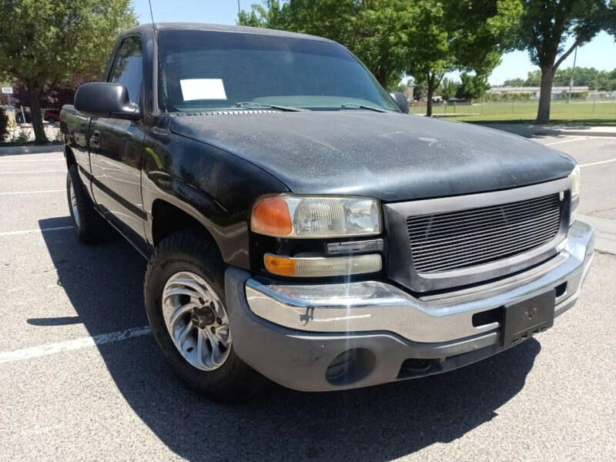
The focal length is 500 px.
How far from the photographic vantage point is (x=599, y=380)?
2.64m

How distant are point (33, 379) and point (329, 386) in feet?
5.70

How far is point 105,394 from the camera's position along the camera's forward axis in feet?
8.29

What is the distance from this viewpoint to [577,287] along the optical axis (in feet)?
8.04

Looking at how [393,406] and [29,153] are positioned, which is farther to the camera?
[29,153]

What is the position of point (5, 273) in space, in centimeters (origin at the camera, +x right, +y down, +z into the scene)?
(-262, 37, 433)

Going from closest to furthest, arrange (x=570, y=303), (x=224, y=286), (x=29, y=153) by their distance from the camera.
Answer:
(x=224, y=286) → (x=570, y=303) → (x=29, y=153)

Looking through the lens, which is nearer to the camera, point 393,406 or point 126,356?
point 393,406

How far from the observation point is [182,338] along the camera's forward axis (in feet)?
8.18

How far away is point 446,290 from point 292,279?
65 cm

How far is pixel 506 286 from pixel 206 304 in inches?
52.1

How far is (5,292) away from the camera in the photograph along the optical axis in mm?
3893

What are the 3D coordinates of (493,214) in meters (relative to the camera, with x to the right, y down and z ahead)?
(0.79, -0.07, 2.13)

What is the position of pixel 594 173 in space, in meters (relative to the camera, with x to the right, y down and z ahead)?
(5.08, -1.02, 8.88)

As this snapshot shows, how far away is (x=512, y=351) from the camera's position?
2955 millimetres

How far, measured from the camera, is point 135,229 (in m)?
3.16

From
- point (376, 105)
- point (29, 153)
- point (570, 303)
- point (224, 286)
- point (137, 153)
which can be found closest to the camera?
point (224, 286)

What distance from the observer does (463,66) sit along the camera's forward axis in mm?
26875

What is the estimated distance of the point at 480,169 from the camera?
82.7 inches

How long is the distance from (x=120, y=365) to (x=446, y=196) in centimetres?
201

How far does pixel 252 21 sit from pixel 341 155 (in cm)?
3472

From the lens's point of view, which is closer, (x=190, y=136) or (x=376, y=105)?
(x=190, y=136)

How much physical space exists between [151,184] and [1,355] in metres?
1.39
